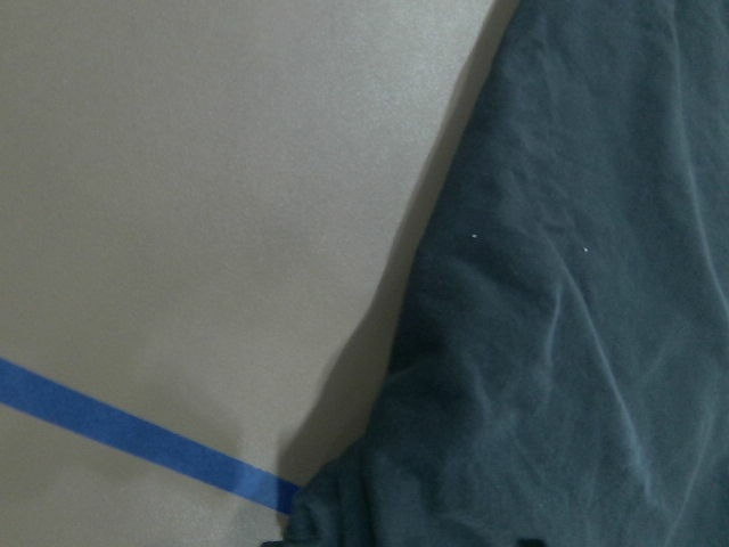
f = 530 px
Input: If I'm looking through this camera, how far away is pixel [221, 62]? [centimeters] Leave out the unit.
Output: 14.6
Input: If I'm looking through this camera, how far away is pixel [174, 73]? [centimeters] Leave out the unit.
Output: 14.0
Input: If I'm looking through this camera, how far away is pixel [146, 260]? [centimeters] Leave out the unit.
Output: 14.2
